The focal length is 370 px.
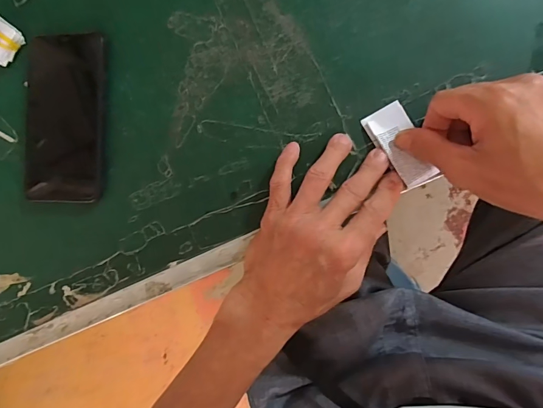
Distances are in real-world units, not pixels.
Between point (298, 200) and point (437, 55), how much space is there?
0.579ft

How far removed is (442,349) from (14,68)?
1.746 feet

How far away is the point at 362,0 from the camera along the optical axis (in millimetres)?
334

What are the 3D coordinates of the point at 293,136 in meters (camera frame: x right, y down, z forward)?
(0.019, -0.060, 0.332)

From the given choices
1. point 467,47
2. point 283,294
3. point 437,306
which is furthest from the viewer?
point 437,306

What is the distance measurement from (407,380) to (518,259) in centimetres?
17.6

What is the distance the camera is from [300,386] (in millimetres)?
395

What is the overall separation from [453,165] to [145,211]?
260 millimetres

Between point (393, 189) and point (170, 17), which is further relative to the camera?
point (170, 17)

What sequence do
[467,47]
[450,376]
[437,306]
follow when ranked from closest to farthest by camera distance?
[467,47] < [450,376] < [437,306]

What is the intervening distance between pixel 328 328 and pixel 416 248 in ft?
2.369

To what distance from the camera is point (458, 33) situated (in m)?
0.330

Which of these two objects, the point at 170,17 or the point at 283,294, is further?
the point at 170,17

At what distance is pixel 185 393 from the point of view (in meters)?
0.302

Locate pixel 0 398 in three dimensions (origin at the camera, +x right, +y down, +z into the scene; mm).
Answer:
(-815, 586, 1047)

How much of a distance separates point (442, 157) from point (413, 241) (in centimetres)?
81.0

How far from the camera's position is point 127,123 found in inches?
13.46

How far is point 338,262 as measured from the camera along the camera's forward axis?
27.6 cm

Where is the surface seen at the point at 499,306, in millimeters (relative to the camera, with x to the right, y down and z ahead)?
(241, 109, 417)

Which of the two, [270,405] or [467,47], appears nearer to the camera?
[467,47]

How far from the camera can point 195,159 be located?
0.337 m

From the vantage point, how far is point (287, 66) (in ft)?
1.094

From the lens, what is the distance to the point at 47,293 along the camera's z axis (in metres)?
0.343
